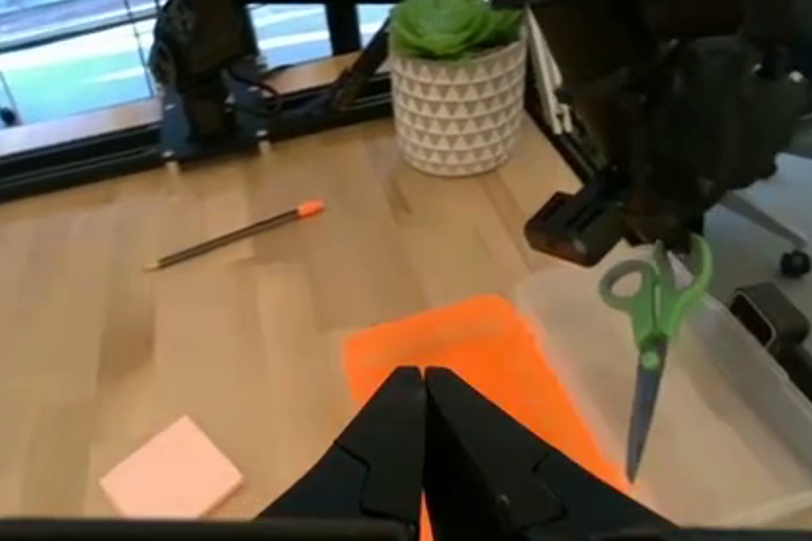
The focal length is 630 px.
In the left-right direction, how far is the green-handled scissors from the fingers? Roughly 17.7 cm right.
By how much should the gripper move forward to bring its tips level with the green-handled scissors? Around 27.9 cm to go.
